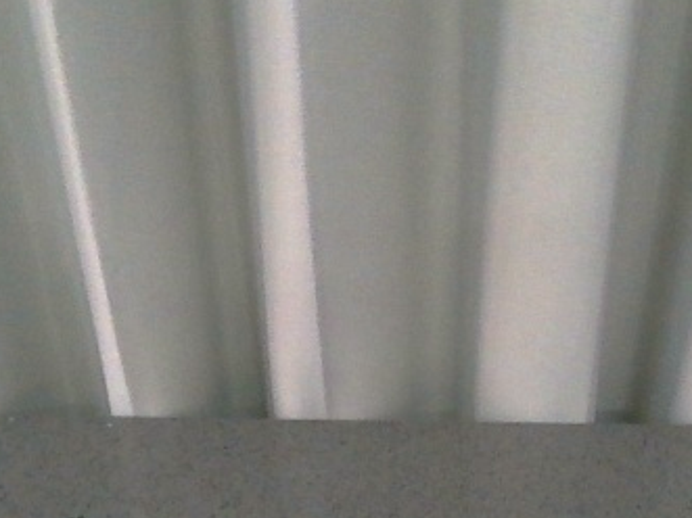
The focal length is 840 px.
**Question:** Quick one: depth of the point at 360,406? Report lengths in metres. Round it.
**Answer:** About 0.66 metres

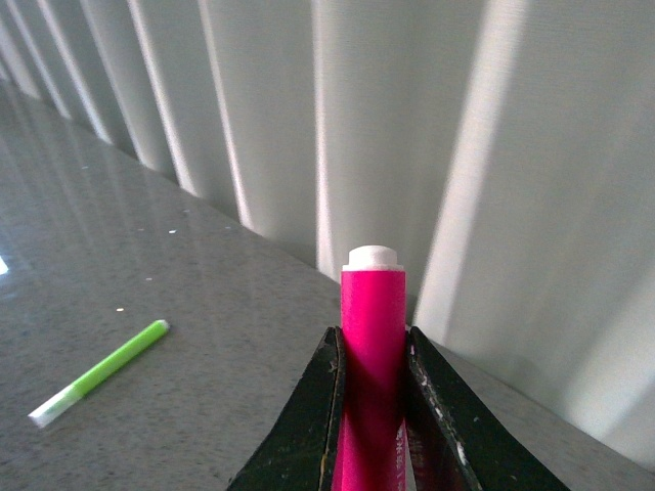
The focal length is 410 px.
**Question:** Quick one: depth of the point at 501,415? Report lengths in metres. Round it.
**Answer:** About 0.35 metres

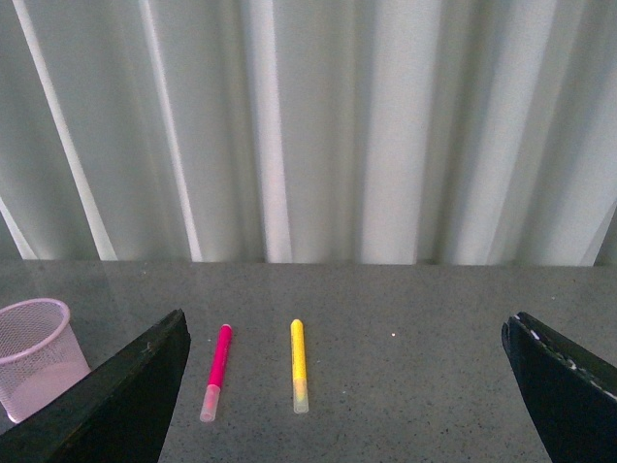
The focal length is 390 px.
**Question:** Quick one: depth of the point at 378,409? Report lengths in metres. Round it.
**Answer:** About 0.40 metres

